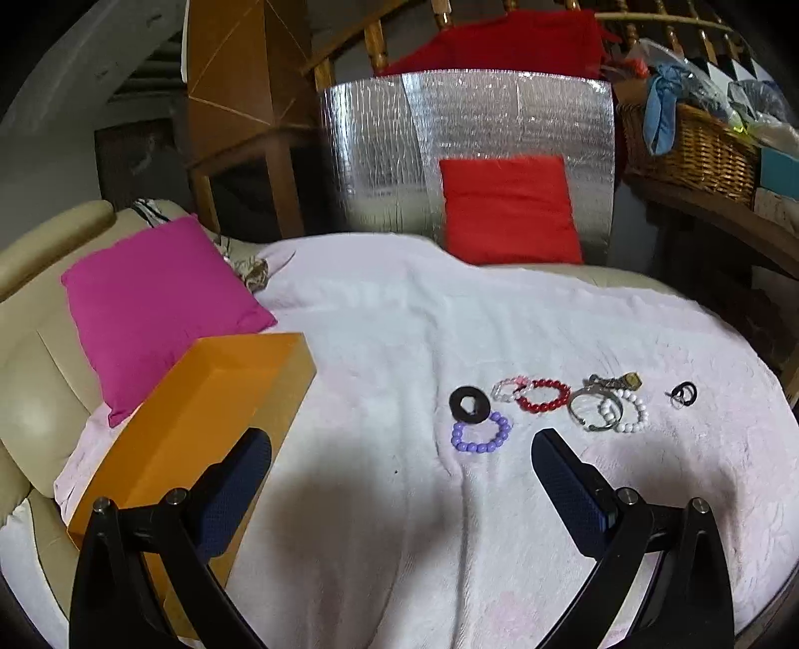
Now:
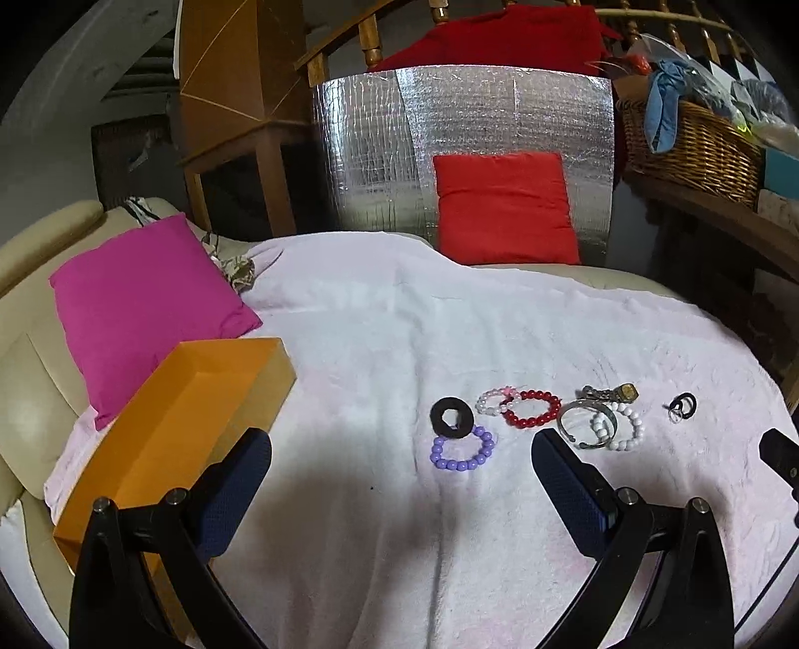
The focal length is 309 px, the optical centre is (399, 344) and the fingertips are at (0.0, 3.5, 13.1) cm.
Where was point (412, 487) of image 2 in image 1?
[435, 470]
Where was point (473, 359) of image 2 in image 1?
[485, 352]
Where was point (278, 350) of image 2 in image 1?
[299, 345]
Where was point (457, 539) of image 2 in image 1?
[480, 517]
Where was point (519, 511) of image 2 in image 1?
[535, 491]
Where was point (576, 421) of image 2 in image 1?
[585, 407]
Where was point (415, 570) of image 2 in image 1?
[440, 549]
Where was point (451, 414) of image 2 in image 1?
[469, 401]
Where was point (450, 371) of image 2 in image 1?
[464, 363]
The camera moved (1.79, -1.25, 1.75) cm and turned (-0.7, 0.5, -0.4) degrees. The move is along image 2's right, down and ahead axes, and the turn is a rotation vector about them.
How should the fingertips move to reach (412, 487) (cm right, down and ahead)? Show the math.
Same point in image 1: (435, 470)
Lens distortion: too large to triangulate
Depth ≈ 24.6 cm
Right of the camera ≈ 1.1 cm
Down from the camera ≈ 12.3 cm
Offset = (right, down, depth) − fingertips = (1.1, 12.3, 24.6) − (0.0, 3.5, 13.1) = (1.1, 8.8, 11.5) cm
Is that point where the fingertips would close? no
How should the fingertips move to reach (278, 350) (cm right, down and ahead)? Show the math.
Same point in image 1: (299, 345)
Lens distortion: too large to triangulate
Depth ≈ 34.1 cm
Right of the camera ≈ -14.2 cm
Down from the camera ≈ 0.7 cm
Offset = (right, down, depth) − fingertips = (-14.2, 0.7, 34.1) − (0.0, 3.5, 13.1) = (-14.2, -2.8, 21.0) cm
Is that point where the fingertips would close? no
